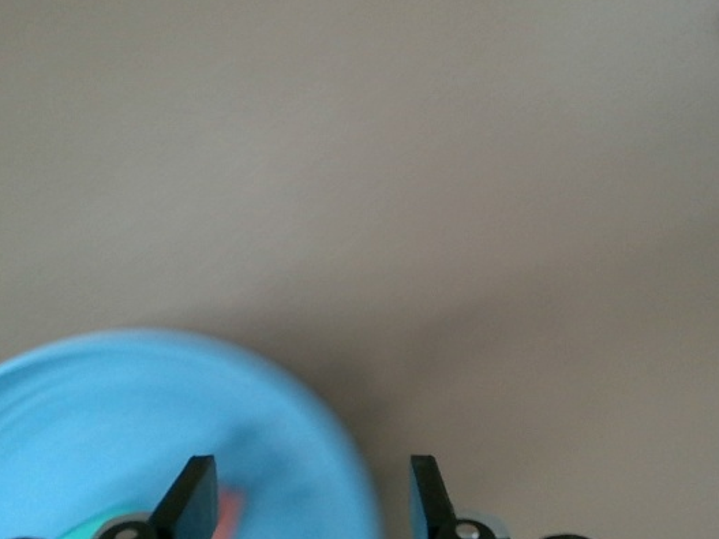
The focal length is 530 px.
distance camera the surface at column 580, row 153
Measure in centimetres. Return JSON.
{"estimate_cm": 27.3}
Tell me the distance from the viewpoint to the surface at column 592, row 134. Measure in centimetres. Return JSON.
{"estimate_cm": 27.5}
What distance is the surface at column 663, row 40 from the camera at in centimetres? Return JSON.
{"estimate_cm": 28.6}
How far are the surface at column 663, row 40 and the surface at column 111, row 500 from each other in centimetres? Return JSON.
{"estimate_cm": 35.1}
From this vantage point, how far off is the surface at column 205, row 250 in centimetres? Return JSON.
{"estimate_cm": 23.2}
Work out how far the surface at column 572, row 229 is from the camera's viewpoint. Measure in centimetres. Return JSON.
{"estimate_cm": 27.1}
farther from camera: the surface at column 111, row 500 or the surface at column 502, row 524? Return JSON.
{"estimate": "surface at column 502, row 524"}
